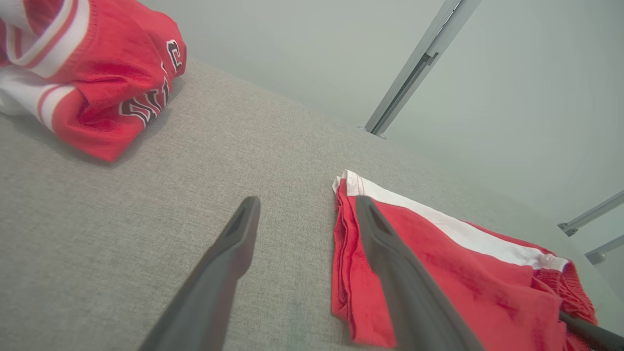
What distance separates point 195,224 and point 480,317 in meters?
0.235

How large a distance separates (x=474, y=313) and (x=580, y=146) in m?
0.941

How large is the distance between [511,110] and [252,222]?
86.7 cm

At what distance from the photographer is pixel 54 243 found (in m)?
0.134

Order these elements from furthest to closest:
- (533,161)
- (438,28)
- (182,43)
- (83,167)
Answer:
(533,161)
(438,28)
(182,43)
(83,167)

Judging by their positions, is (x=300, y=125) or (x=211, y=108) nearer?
(x=211, y=108)

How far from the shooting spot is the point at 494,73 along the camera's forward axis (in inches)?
24.50

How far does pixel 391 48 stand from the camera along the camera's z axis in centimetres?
59.7

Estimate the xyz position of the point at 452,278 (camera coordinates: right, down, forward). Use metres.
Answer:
(0.123, 0.094, 0.207)

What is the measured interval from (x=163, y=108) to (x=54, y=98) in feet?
0.281

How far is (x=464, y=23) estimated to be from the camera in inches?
21.89

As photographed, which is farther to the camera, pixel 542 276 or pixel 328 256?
pixel 542 276

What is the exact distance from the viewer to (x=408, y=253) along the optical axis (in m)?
0.073

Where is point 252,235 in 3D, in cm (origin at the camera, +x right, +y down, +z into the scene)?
(-2.1, 2.4, 8.8)

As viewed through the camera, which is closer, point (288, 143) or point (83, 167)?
point (83, 167)

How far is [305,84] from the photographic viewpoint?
0.670m

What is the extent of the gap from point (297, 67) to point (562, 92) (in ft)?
2.415

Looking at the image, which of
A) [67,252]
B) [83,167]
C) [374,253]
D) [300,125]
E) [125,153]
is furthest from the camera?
[300,125]

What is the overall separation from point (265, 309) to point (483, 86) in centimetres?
77.0

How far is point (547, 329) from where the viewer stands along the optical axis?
0.193m

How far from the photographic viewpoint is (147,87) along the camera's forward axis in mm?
182

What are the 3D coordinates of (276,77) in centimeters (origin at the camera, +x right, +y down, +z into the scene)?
(-9.2, -25.3, 66.3)

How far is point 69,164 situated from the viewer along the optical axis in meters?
0.169
